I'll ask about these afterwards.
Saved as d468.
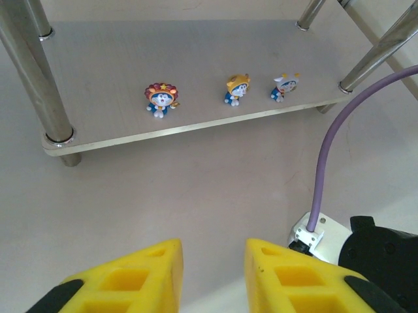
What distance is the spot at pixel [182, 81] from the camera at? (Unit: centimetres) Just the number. 36.4
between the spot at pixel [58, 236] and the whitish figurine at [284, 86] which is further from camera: whitish figurine at [284, 86]
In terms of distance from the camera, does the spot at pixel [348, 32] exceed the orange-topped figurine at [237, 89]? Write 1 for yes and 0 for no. 1
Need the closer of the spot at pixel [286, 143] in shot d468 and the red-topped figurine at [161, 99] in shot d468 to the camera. red-topped figurine at [161, 99] in shot d468
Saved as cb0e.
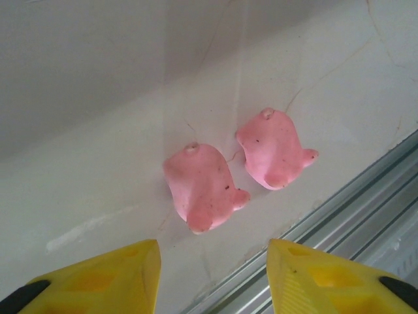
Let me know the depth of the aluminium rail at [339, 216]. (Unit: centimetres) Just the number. 20.3
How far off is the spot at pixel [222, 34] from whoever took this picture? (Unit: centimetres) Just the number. 12.6
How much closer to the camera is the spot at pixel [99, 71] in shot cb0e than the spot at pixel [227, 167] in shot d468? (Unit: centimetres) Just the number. 29.1
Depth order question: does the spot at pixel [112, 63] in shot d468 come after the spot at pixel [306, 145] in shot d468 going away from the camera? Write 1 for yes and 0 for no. 0
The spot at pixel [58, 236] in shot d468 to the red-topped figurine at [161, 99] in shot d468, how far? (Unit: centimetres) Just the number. 19.8
